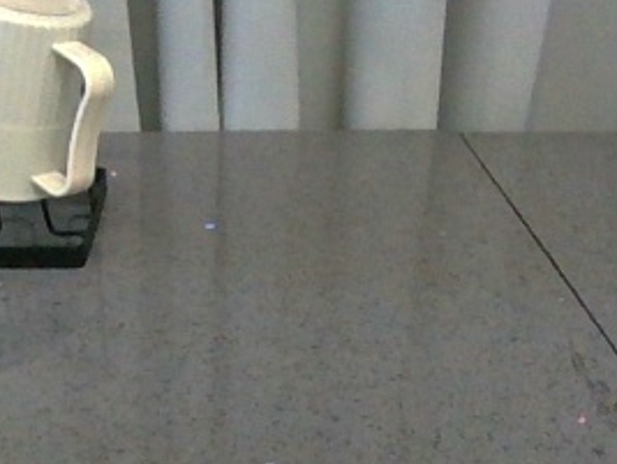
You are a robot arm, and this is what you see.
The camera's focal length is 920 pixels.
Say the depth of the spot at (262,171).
659 millimeters.
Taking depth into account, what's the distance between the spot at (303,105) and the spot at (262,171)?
124 millimeters.
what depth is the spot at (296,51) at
741 millimeters.
